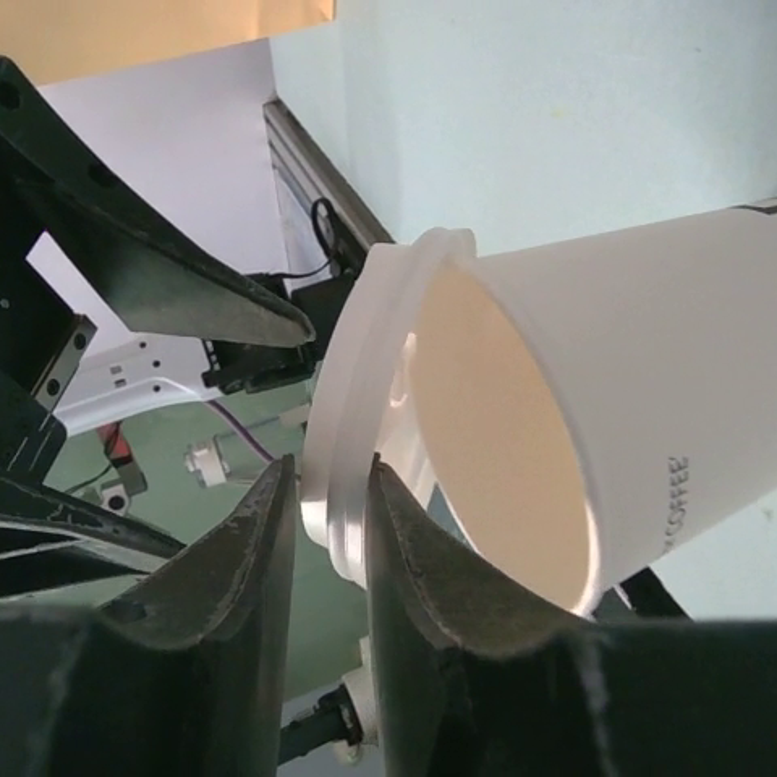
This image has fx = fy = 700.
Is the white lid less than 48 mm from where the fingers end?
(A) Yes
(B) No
(A) Yes
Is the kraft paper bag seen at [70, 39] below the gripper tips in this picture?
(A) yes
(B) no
(B) no
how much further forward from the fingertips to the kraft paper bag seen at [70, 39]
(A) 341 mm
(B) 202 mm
(A) 341 mm
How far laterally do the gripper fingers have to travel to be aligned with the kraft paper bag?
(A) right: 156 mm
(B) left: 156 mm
(B) left: 156 mm
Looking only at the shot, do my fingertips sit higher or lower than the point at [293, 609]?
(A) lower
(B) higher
(B) higher
